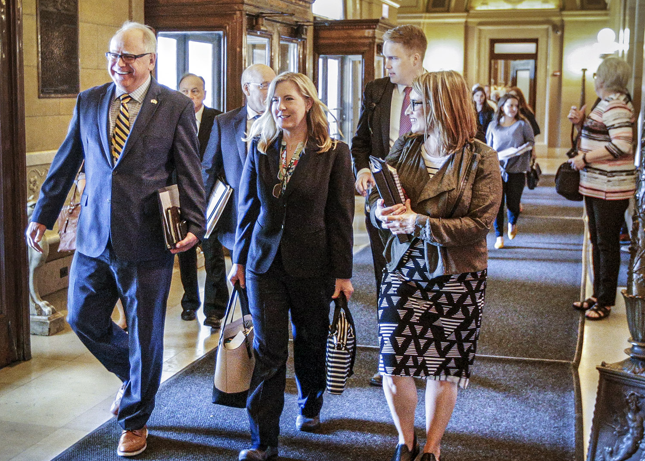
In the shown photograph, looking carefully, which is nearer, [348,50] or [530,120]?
[530,120]

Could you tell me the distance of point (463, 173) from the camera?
3381 mm

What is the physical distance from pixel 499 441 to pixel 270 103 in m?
1.87

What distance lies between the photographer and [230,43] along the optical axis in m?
7.99

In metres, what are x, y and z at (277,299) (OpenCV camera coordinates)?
(-0.19, 0.29, 3.76)

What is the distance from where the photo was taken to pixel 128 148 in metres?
3.72

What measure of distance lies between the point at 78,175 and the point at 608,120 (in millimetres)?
3624

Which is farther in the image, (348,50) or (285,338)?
(348,50)

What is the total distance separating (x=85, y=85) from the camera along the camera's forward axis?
23.8ft

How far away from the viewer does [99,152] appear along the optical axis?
12.3ft

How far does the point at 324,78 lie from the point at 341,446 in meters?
9.25

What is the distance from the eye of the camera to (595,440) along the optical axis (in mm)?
3511

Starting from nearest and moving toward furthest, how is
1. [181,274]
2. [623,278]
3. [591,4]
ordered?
1. [181,274]
2. [623,278]
3. [591,4]

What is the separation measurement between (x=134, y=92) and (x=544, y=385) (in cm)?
280

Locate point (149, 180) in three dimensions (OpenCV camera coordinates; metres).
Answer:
(-0.74, -0.22, 3.78)

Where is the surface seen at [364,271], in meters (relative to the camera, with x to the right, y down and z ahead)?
(0.38, 0.38, 8.25)

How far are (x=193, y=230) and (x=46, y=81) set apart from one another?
137 inches

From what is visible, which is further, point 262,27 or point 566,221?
point 566,221

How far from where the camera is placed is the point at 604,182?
19.9 ft

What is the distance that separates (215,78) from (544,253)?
13.1 feet

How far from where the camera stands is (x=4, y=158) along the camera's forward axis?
16.4 feet

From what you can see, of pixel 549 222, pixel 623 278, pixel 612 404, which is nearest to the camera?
pixel 612 404

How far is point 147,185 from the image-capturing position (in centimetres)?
377
